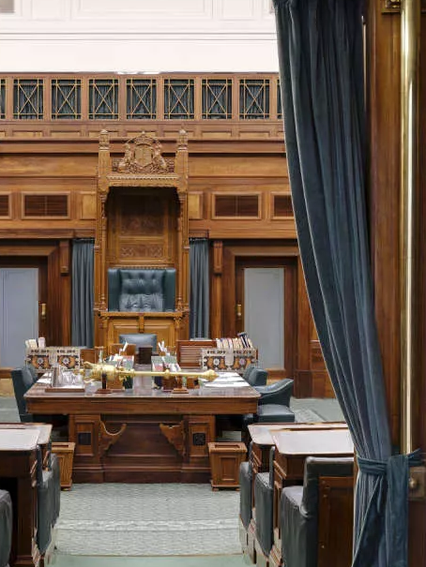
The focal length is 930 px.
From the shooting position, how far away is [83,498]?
6.77 meters

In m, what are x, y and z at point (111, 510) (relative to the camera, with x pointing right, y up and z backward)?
(-0.72, -1.59, -6.48)

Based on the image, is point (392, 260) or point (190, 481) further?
point (190, 481)

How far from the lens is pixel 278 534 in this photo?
14.6ft

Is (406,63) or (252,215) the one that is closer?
(406,63)

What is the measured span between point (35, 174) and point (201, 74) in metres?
2.44

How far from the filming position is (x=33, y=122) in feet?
37.4

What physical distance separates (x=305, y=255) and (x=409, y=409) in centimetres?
52

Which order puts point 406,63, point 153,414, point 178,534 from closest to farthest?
point 406,63, point 178,534, point 153,414

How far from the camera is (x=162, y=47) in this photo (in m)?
12.9

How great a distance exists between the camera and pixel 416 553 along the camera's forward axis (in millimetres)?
2604

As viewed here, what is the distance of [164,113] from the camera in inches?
461

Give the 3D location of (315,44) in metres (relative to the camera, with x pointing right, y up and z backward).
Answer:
(0.29, 0.69, -2.70)

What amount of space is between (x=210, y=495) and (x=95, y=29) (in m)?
7.92

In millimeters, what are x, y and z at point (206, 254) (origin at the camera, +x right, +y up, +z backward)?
(-83, 360, -11509)

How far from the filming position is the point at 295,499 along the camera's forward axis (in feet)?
13.3

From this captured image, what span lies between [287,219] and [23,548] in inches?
305

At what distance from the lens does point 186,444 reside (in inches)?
289

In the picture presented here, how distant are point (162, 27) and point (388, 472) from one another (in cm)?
1115

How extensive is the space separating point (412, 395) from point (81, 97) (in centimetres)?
960

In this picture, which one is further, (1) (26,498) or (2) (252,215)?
(2) (252,215)

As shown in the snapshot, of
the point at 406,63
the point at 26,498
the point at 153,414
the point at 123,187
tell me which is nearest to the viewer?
the point at 406,63

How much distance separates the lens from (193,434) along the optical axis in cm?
729
